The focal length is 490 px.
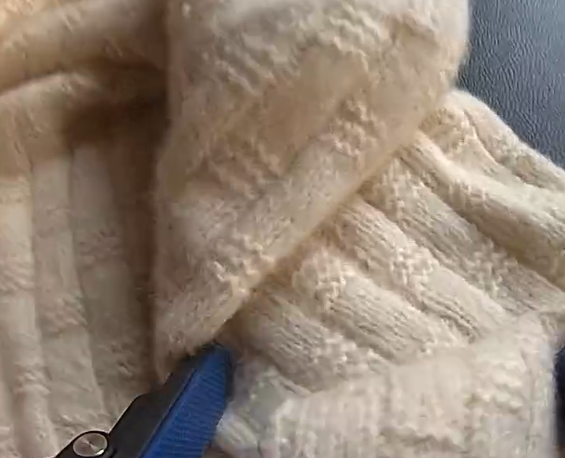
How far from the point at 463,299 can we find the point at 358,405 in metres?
0.037

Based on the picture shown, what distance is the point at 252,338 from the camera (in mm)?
113

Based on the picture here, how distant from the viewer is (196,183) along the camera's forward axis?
0.374 feet

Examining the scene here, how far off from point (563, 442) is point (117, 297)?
0.120m

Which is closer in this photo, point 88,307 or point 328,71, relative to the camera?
point 328,71

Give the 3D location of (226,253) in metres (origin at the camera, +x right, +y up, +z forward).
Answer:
(-0.012, -0.005, 0.107)

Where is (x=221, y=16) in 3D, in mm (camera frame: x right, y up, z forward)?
(-17, 52, 113)

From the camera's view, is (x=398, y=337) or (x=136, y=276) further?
(x=136, y=276)

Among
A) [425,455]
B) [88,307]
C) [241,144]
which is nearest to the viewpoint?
[425,455]

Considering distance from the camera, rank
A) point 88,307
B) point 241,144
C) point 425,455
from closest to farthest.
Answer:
point 425,455 → point 241,144 → point 88,307

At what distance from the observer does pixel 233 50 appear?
0.108 m

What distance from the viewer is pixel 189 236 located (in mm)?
112

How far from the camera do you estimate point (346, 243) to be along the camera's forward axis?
11.7cm

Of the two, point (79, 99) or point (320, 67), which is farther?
point (79, 99)

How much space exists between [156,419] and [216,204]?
0.162 feet

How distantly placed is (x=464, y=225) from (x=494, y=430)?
54 millimetres

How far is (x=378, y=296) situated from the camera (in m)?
0.111

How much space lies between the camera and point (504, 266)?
11.5 cm

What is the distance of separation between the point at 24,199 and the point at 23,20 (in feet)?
0.238

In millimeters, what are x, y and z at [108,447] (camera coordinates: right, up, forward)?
(-33, -38, 78)

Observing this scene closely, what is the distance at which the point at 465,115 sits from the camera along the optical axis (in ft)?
0.426

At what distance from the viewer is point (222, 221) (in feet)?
0.359

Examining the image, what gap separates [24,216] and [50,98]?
39mm
